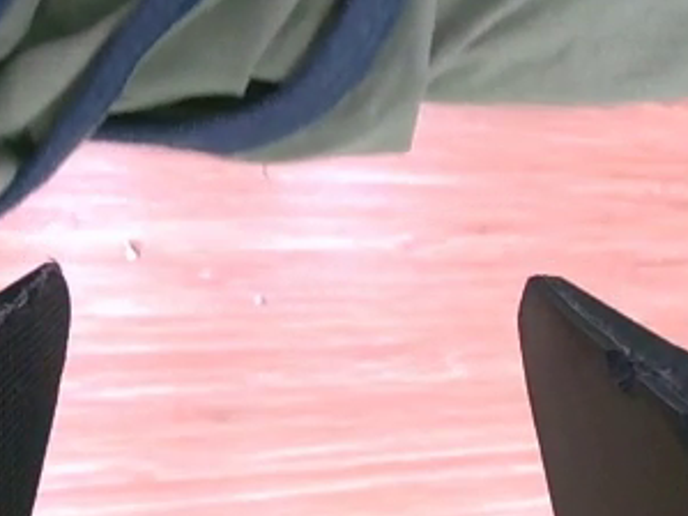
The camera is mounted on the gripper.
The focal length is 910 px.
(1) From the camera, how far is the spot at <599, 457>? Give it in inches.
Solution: 4.4
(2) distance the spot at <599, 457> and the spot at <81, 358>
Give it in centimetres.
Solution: 20.0
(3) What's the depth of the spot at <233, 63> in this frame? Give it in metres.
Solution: 0.231
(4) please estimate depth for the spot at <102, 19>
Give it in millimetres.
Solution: 230
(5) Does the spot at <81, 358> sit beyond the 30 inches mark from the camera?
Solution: no
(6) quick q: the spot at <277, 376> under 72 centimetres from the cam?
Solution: yes
